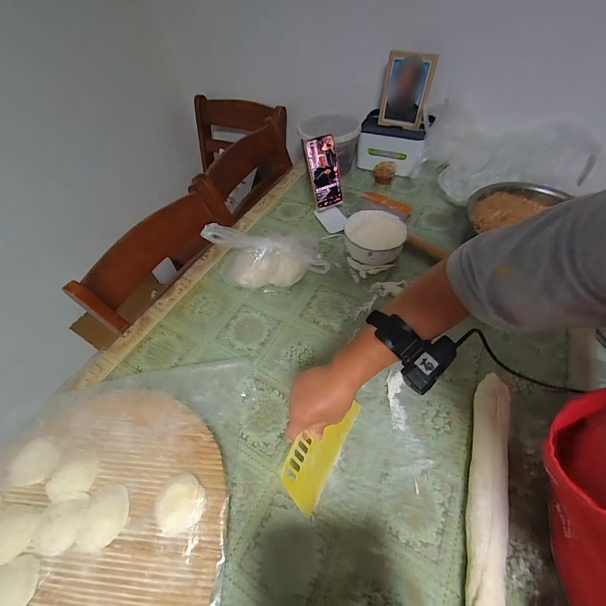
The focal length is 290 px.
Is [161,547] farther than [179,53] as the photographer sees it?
No

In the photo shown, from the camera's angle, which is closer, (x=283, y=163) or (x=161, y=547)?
(x=161, y=547)

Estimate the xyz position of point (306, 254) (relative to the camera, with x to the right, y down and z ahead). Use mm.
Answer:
(7, -104, 620)

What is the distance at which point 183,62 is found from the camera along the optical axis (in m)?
1.095

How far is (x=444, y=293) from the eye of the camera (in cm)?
34.4

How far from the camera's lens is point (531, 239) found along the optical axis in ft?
0.846

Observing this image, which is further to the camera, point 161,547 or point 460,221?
point 460,221

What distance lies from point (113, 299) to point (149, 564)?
0.467m

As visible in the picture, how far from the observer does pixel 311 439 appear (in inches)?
15.69

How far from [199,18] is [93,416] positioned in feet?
3.558

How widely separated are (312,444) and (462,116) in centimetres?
90.9

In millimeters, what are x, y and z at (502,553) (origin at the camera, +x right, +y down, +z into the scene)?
(238, 299, 344)

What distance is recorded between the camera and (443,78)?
0.692 metres

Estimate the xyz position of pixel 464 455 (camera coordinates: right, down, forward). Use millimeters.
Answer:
(246, 232, 439)

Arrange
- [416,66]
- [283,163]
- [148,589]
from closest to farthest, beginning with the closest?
[148,589] → [416,66] → [283,163]

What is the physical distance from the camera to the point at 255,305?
2.069 feet

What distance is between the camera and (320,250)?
0.714 m

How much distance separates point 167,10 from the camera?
919 mm

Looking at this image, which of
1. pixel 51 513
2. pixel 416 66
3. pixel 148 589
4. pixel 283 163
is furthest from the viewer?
pixel 283 163

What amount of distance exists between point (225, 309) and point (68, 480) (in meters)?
0.367

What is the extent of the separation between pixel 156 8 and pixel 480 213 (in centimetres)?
120.1

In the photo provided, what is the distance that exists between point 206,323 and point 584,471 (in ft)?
1.924

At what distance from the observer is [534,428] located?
455 mm
